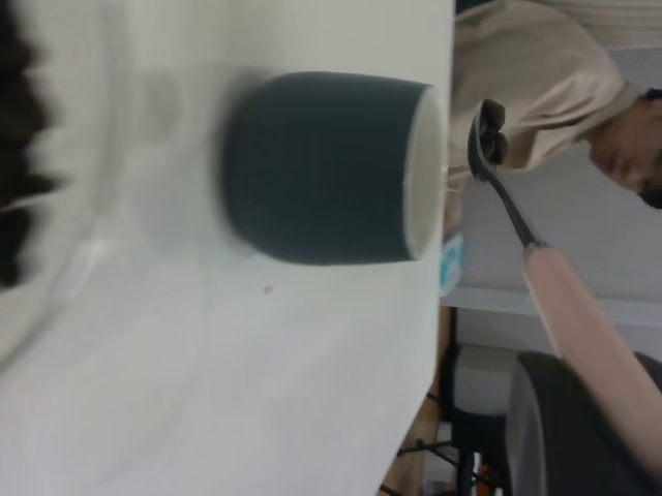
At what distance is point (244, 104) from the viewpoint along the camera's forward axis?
0.31m

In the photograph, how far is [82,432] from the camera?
0.23 meters

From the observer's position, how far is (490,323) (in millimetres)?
5250

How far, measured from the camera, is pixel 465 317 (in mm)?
5312

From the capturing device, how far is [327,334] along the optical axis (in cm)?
44.8

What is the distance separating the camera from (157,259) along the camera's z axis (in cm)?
25.7

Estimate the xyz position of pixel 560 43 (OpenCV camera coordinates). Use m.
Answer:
(0.374, -0.357, 1.078)

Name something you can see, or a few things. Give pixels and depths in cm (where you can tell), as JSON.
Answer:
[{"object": "spoon", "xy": [564, 300]}, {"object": "person", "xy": [548, 93], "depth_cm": 105.0}, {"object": "cup", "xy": [321, 166], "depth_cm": 26.3}]

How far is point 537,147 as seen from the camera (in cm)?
115.4

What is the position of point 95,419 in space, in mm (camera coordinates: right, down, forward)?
(-88, 60, 233)

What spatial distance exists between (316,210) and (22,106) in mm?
118

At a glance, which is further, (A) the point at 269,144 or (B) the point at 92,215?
(A) the point at 269,144

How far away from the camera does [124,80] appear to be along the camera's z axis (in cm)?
22.9

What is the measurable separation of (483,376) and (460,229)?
371.8 centimetres

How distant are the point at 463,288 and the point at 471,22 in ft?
2.45

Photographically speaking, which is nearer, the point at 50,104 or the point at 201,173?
the point at 50,104

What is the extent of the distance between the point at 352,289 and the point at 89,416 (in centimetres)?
28.0

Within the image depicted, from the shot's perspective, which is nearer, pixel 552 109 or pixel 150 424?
pixel 150 424
